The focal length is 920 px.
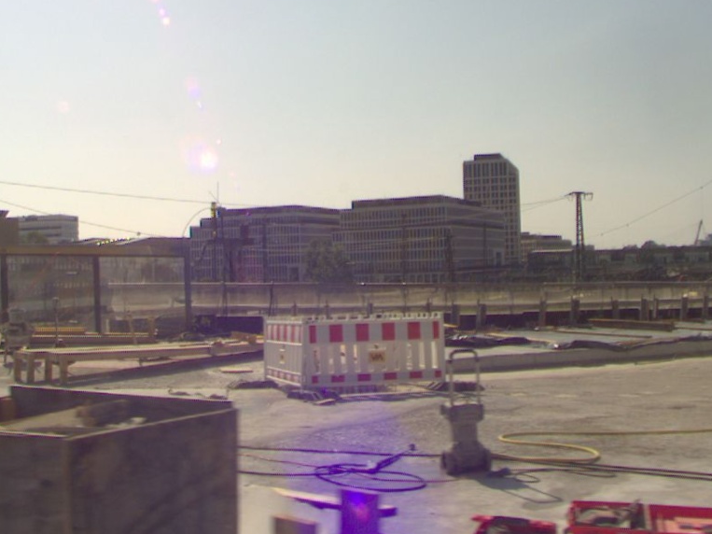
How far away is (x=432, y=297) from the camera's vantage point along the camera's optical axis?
23867 millimetres

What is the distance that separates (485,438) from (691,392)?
577cm

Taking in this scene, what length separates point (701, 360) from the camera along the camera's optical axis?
20.2 m

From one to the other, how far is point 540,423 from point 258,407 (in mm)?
3757

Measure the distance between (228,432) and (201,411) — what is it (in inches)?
91.6

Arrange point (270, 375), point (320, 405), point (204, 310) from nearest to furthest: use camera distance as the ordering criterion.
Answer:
1. point (320, 405)
2. point (270, 375)
3. point (204, 310)

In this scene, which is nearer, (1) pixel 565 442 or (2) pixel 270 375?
(1) pixel 565 442

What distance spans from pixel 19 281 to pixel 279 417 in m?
10.9

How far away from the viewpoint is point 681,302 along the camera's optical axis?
30096mm

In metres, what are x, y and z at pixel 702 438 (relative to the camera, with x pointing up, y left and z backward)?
(-1.52, -3.17, -8.81)

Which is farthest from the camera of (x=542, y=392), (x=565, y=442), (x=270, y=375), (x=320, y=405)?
(x=270, y=375)

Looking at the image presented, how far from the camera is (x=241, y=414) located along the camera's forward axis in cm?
1105

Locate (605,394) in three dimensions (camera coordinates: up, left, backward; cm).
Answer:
(-172, -345, -1323)

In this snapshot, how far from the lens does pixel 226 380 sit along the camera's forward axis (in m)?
15.9

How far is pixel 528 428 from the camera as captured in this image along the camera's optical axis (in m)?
9.82

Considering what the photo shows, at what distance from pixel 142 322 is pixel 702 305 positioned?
19058 millimetres

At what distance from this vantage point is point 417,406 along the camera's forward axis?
11.7 m

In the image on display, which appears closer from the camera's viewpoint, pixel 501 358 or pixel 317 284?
pixel 501 358

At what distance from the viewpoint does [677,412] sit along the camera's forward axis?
36.9 ft

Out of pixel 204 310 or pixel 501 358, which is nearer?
pixel 501 358

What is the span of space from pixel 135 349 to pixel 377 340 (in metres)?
5.37

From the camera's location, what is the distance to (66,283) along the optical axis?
64.7 feet

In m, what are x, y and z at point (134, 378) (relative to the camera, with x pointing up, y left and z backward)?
(-1.89, 3.92, -15.88)
